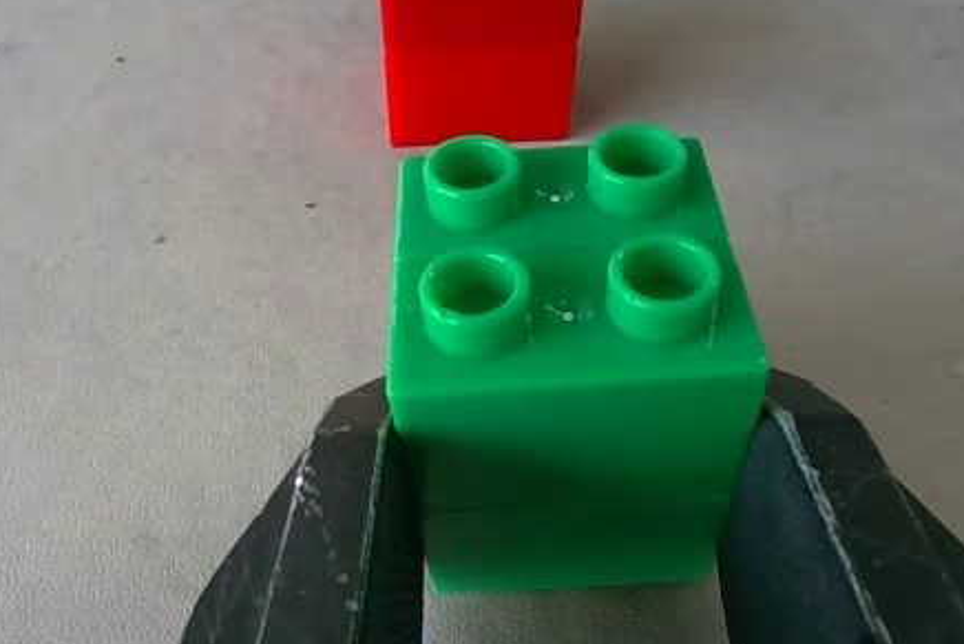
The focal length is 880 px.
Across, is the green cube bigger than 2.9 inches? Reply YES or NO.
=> NO.
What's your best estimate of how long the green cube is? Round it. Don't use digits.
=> Two inches.
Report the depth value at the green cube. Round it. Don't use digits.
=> Three inches.
